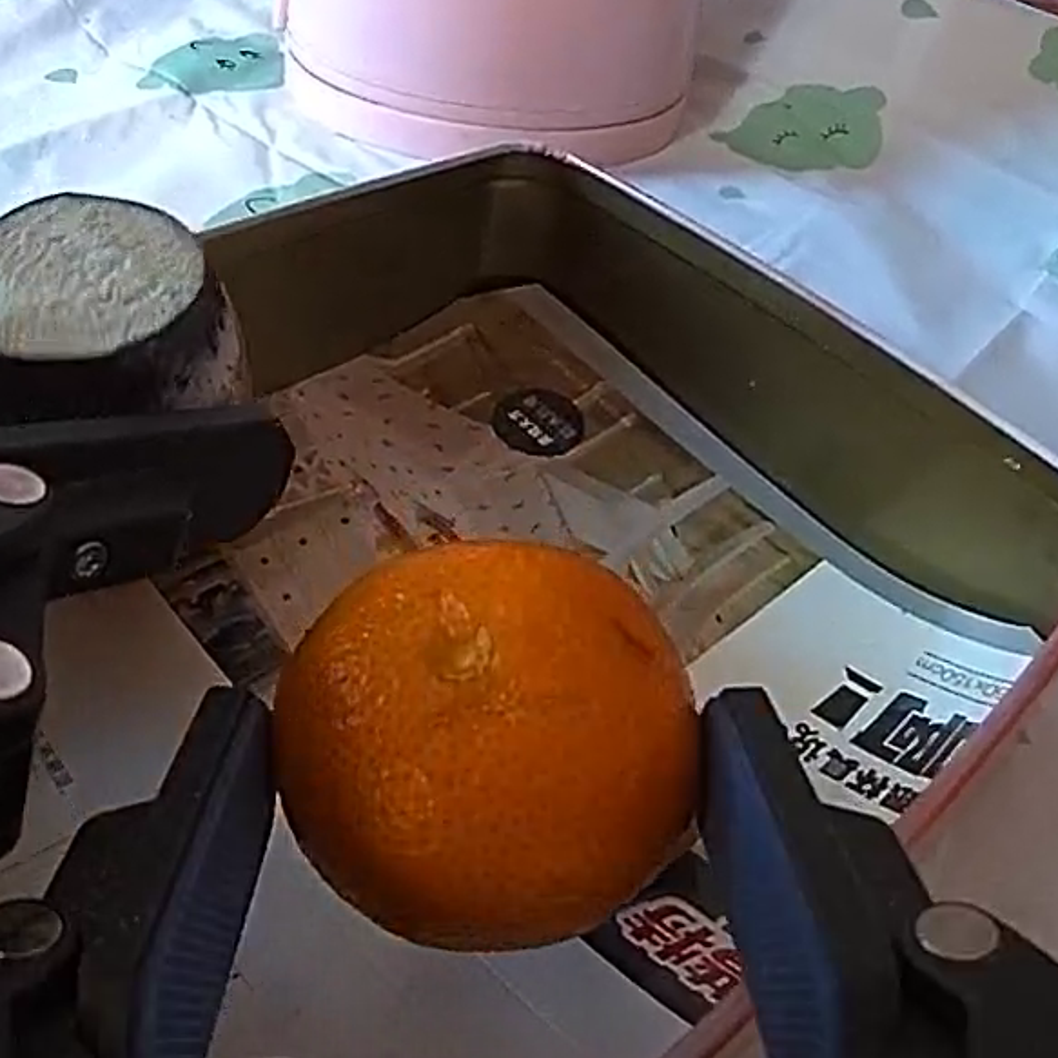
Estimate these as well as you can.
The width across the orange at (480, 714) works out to 4.3 cm.
